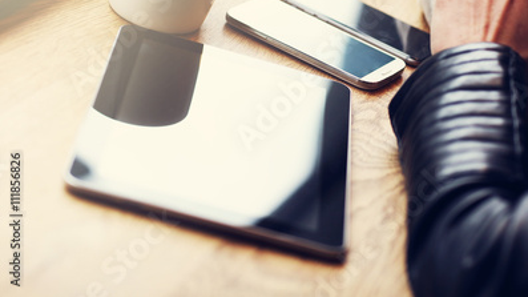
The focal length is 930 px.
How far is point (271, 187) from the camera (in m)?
0.58
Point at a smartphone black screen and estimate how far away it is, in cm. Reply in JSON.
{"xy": [361, 20], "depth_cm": 77.2}
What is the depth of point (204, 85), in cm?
63.7
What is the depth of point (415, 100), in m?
0.63
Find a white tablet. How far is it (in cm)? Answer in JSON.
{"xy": [217, 143], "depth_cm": 59.5}
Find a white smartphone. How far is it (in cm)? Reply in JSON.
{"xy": [315, 43], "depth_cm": 72.1}
